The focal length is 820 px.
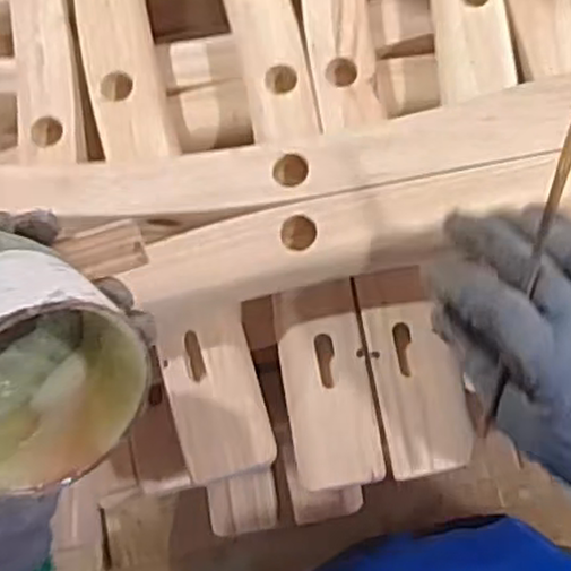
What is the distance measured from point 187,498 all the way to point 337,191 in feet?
0.974

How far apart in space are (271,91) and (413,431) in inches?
8.06

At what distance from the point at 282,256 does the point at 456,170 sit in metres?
0.096

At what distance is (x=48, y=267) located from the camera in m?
0.326

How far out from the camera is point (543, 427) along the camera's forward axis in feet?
1.097

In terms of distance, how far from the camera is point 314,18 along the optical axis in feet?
1.535

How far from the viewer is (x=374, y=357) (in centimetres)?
41.9

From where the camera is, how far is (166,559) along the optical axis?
0.602 metres

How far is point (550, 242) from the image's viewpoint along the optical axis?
13.31 inches

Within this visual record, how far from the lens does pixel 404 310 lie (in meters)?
0.421

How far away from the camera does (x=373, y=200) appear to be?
404 mm

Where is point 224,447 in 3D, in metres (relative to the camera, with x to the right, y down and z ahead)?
(-0.030, 0.083, 0.423)

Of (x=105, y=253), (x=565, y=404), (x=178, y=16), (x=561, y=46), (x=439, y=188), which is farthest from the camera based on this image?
(x=178, y=16)

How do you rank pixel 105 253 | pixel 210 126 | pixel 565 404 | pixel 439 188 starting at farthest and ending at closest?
pixel 210 126, pixel 439 188, pixel 105 253, pixel 565 404

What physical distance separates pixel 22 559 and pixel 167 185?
18.6 centimetres

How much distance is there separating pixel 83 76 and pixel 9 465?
24.5cm

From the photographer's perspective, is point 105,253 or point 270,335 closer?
point 105,253

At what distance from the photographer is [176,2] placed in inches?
22.95

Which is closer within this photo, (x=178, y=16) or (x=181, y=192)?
(x=181, y=192)

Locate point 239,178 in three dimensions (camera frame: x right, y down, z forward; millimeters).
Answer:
(-23, -55, 422)

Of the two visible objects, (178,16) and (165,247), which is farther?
(178,16)

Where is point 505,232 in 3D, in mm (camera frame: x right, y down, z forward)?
(96, -23, 346)

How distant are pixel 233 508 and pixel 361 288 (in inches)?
7.67
